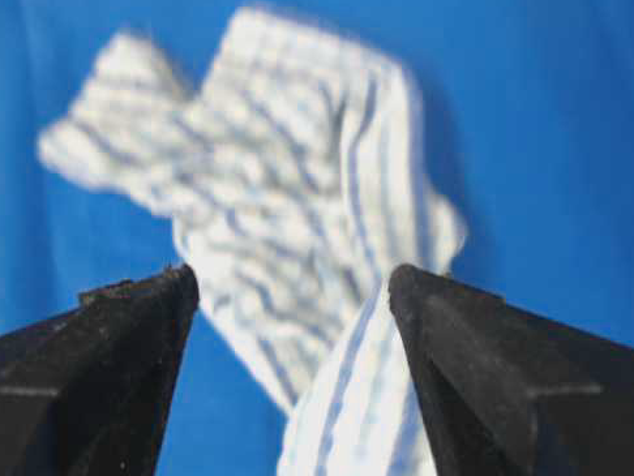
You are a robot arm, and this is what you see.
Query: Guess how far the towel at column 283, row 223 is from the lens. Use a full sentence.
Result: From the lens, the towel at column 283, row 223 is about 35.8 cm away.
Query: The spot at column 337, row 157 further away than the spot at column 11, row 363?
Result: Yep
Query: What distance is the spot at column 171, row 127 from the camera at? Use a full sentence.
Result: In this image, the depth of the spot at column 171, row 127 is roughly 37.1 cm.
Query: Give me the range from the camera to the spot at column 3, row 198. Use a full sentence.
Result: The camera is separated from the spot at column 3, row 198 by 36.5 cm.
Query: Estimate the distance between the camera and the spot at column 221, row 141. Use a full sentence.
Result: The distance from the camera to the spot at column 221, row 141 comes out to 36.9 cm.
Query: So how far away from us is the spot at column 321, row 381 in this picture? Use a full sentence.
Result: Looking through the camera, the spot at column 321, row 381 is about 33.2 cm away.
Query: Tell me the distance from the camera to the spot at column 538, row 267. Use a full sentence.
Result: In this image, the depth of the spot at column 538, row 267 is roughly 34.5 cm.
